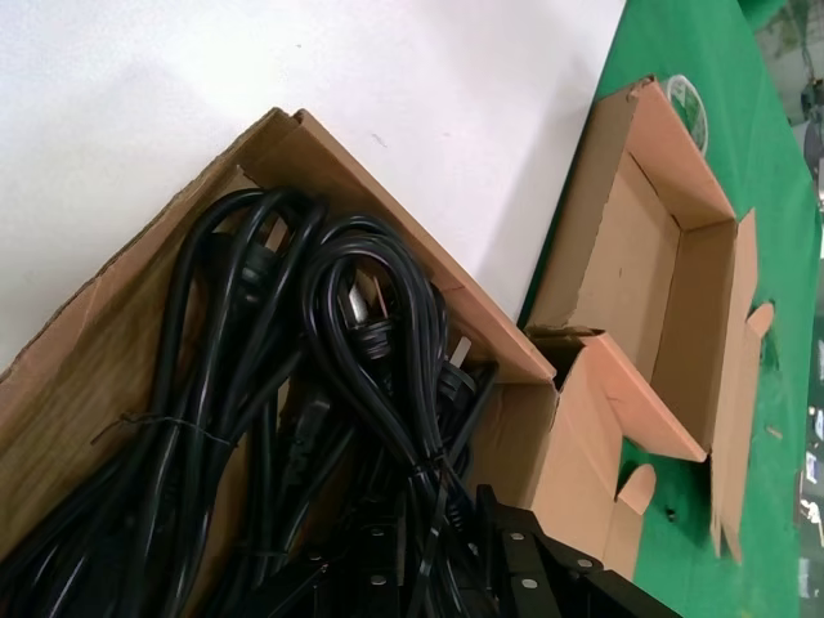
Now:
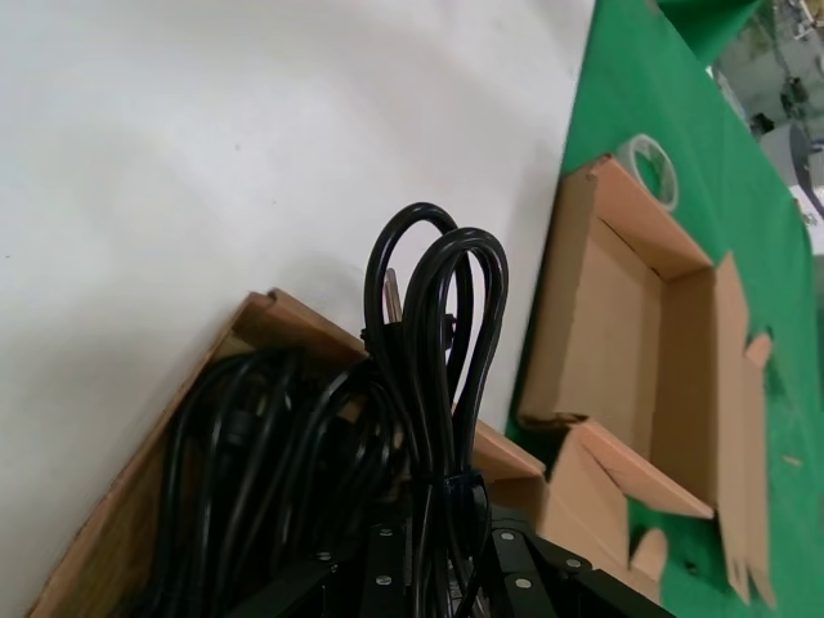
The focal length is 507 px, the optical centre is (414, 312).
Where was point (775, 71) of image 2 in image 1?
[801, 69]
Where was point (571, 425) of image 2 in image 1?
[584, 339]
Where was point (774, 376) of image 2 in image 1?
[770, 348]
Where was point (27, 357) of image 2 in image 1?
[4, 143]
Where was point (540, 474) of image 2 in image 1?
[550, 380]
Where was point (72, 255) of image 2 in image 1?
[66, 42]
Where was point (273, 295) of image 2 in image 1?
[299, 116]
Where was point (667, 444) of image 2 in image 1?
[666, 390]
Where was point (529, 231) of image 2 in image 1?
[559, 146]
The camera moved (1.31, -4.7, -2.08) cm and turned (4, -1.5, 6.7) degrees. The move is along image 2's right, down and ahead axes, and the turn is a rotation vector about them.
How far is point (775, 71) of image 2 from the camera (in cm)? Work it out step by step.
Match in image 1: (801, 69)
Lens distortion: small
With the camera's turn undone = (801, 69) rotated by (-4, 1.5, -6.7) degrees = (780, 64)
Disparity in y = 64 - 71 = -7 px, too small to triangulate
Depth ≈ 374.6 cm
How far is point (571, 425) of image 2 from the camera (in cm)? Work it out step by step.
Match in image 1: (584, 339)
Lens distortion: small
With the camera's turn undone = (584, 339) rotated by (-4, 1.5, -6.7) degrees = (604, 354)
Disparity in y = 354 - 425 = -71 px
Pixels from centre = 354 - 312 = 42 px
Depth = (focal length * move down - pixels from centre * move ahead) / disparity = (507 * (-4.7) - 42 * (-2.08)) / (-71) = (-2382.9 - (-87.36)) / (-71) = -2295.54 / (-71) = 32.3 cm
